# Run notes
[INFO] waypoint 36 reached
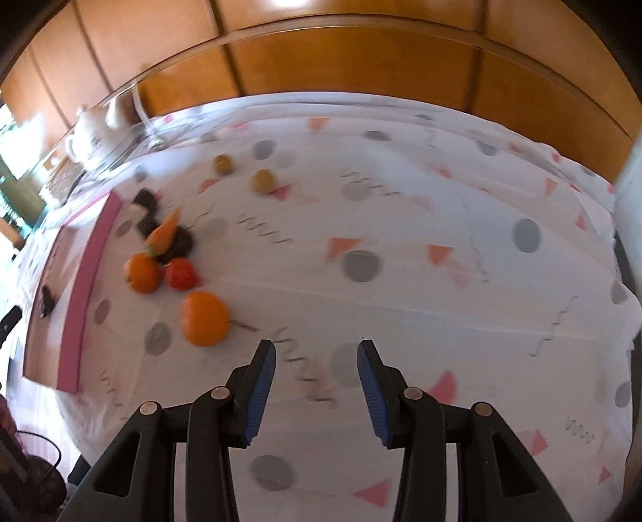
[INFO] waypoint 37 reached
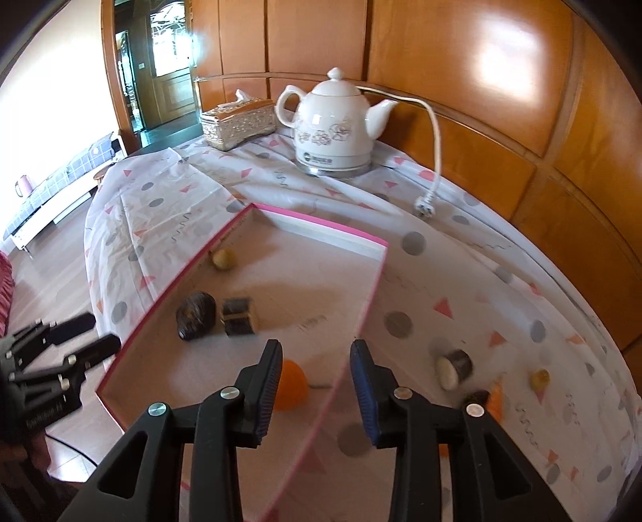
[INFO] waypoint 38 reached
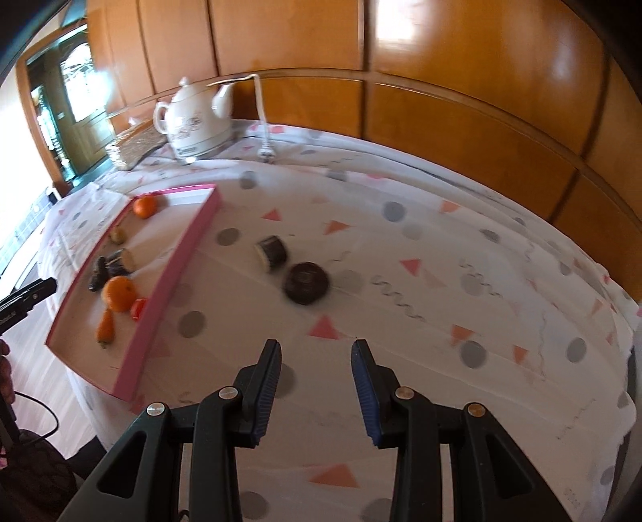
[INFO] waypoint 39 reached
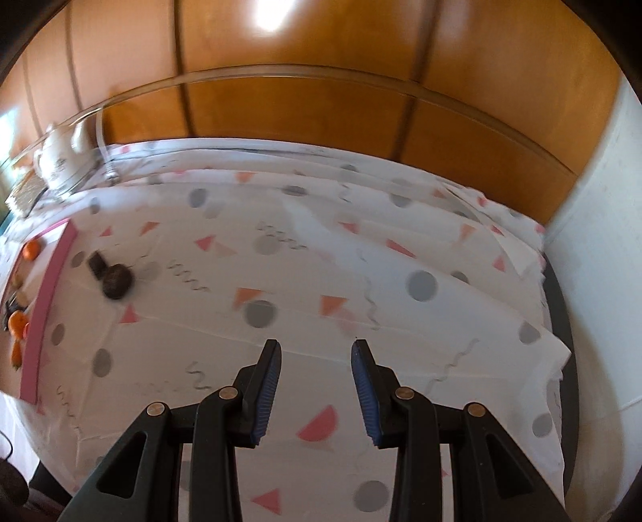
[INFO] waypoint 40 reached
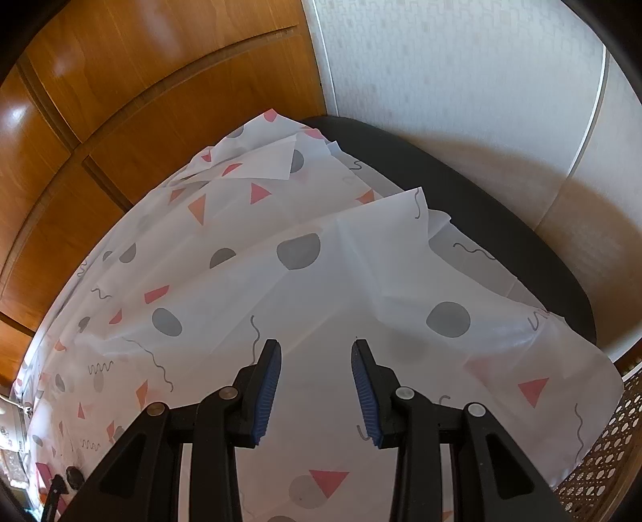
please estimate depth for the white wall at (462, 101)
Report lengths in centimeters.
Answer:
18.6
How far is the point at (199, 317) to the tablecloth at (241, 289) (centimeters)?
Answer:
4.7
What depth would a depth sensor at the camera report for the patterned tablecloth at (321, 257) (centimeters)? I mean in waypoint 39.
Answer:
27.3
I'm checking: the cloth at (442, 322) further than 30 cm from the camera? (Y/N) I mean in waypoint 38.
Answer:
N
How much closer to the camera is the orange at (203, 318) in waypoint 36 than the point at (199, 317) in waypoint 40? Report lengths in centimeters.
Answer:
3.0
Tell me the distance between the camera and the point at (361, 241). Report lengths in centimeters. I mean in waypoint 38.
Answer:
28.7
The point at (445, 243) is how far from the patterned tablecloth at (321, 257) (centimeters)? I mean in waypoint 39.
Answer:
16.5
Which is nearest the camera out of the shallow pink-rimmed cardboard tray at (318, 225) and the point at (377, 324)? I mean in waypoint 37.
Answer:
point at (377, 324)
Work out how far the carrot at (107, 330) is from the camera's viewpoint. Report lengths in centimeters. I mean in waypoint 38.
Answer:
19.5
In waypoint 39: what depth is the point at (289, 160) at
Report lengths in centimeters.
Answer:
35.6
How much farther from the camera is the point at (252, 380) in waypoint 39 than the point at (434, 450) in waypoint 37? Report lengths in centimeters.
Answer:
3.7
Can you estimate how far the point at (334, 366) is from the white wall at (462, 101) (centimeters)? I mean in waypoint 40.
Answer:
30.5
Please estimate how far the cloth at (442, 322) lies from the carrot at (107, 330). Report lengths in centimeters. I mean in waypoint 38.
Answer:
35.8
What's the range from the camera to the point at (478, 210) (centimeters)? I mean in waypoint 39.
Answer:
30.9
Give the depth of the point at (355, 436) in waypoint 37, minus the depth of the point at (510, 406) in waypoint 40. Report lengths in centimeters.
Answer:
4.8
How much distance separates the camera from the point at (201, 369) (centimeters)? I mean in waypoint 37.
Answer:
20.0
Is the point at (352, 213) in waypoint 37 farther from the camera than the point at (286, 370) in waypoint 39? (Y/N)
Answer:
Y
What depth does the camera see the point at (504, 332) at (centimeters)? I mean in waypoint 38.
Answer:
20.9
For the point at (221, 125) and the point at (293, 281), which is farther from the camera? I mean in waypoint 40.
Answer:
point at (221, 125)
